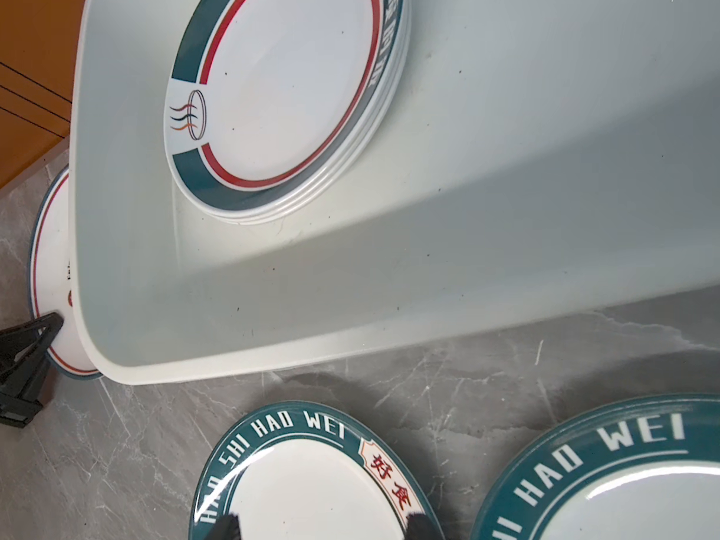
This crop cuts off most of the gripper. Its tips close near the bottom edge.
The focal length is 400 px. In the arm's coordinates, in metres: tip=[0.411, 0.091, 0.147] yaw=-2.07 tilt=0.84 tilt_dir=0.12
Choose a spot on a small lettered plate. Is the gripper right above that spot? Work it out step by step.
Small lettered plate: at (686, 536)
Where the gripper would land: (457, 454)
Gap right in the image ≈ 0.085 m
Gap up in the image ≈ -0.021 m
Image right, in the arm's axes = (cos(yaw), sin(yaw)) = (cos(-2.07), sin(-2.07)) = (-0.479, -0.878)
Image up, in the arm's axes = (-sin(yaw), cos(yaw)) = (0.878, -0.479)
Move = gap right × image right + gap up × image up = 0.085 × (-0.479, -0.878) + (-0.021) × (0.878, -0.479) = (-0.059, -0.065) m
New position = tip + move = (0.411, 0.091) + (-0.059, -0.065) = (0.352, 0.026) m
Distance to move = √((-0.059)² + (-0.065)²) = 0.088 m
Lined up (within 0.02 m)? 0.088 ≥ 0.02, so no
